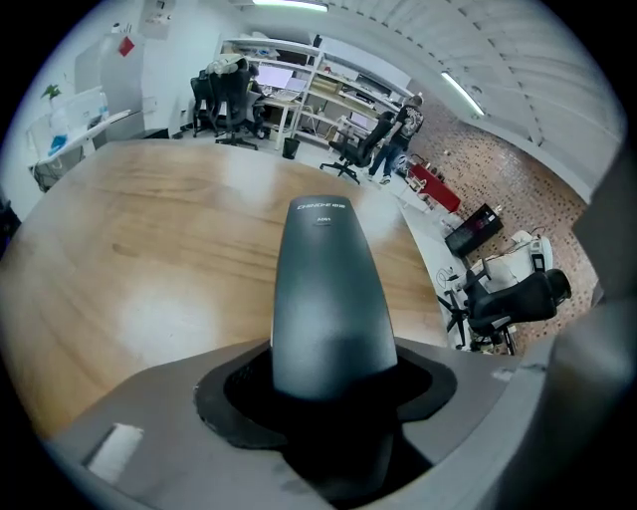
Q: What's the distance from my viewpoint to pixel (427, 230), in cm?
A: Around 206.1 cm.
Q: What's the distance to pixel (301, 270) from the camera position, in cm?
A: It's about 9.1 cm away.
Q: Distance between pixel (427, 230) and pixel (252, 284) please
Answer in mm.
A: roughly 2627 mm
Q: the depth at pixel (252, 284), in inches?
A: Depth: 4.6 in.
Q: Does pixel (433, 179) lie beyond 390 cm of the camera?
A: no
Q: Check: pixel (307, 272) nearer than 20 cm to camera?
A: yes
